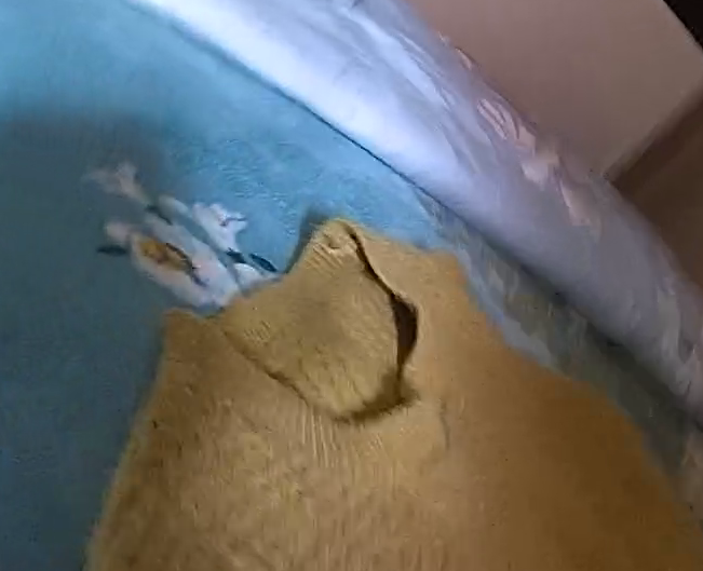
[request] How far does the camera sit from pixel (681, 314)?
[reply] 86.7 centimetres
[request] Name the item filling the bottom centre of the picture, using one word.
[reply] Sweater
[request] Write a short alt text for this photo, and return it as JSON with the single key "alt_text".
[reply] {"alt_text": "A mustard-yellow knitted garment lying on a blue surface with a white floral design, beside a pale lilac fabric edge."}
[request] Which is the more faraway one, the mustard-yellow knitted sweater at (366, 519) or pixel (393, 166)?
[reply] pixel (393, 166)
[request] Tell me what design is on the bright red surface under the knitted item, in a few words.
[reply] The surface is blue, with white flowers.
